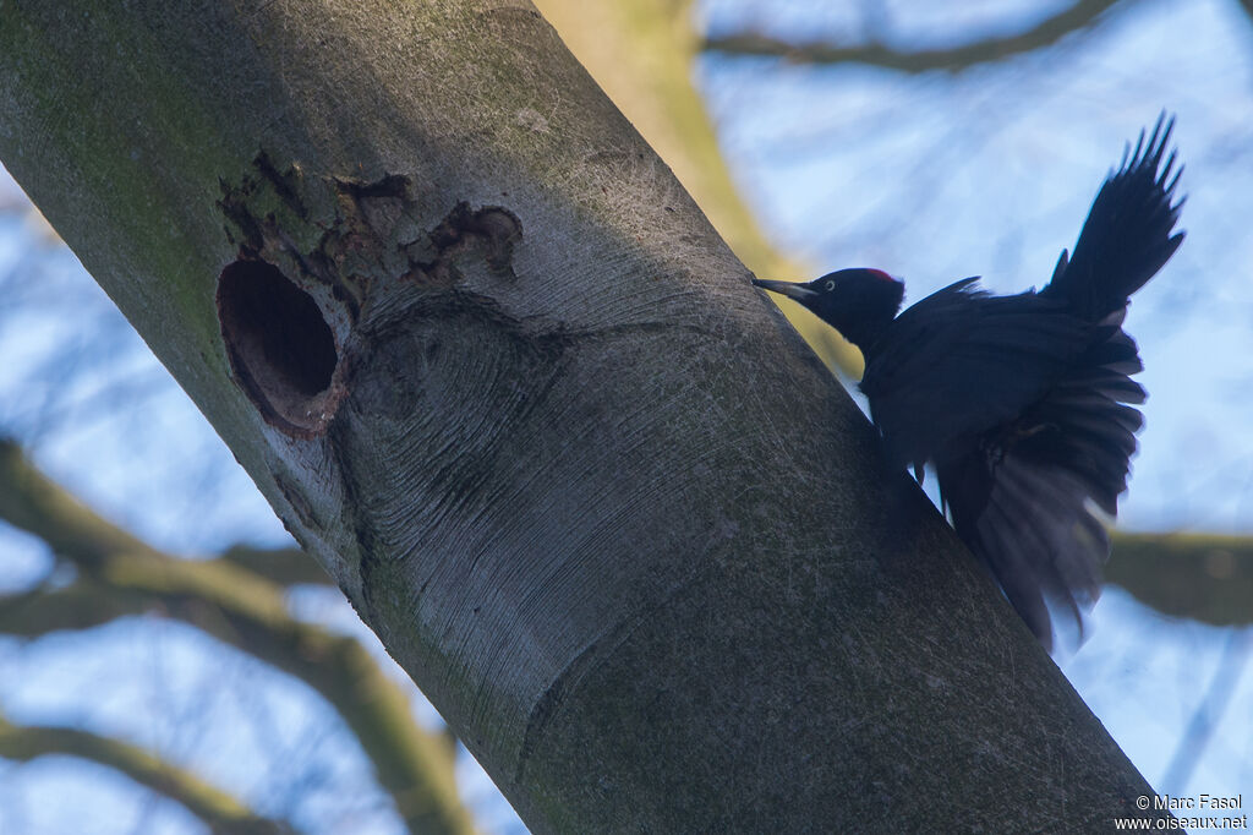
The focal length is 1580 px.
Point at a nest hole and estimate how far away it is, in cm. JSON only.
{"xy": [277, 345], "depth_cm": 110.0}
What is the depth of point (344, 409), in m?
1.02
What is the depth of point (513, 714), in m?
0.97
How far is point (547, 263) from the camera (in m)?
1.03
